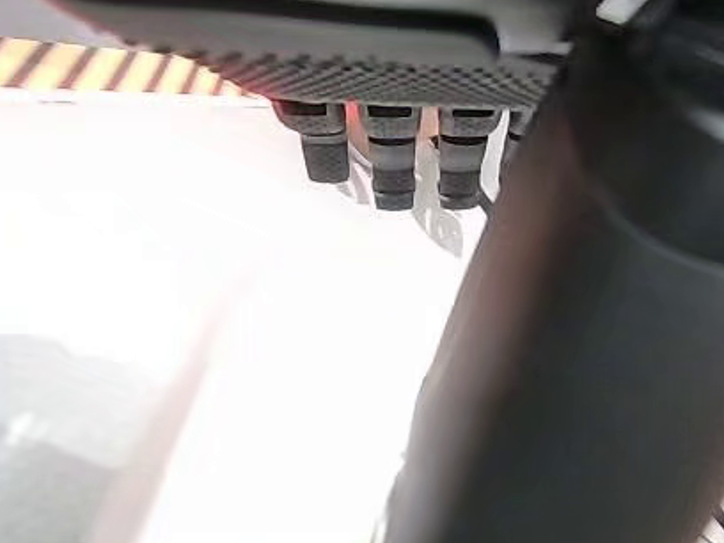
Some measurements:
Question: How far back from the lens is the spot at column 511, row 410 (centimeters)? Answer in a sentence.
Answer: The spot at column 511, row 410 sits 6.7 centimeters from the camera.

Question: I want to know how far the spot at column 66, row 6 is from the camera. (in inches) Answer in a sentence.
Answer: Looking through the camera, the spot at column 66, row 6 is about 2.9 inches away.

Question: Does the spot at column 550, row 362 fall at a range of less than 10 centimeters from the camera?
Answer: Yep.

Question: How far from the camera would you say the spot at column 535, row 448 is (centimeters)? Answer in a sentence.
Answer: Seen from the camera, the spot at column 535, row 448 lies at a depth of 6.8 centimeters.

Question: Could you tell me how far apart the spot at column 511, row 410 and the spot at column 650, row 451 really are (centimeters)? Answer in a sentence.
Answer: The Euclidean distance from the spot at column 511, row 410 to the spot at column 650, row 451 measures 1.7 centimeters.

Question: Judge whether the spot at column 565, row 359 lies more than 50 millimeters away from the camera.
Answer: Yep.

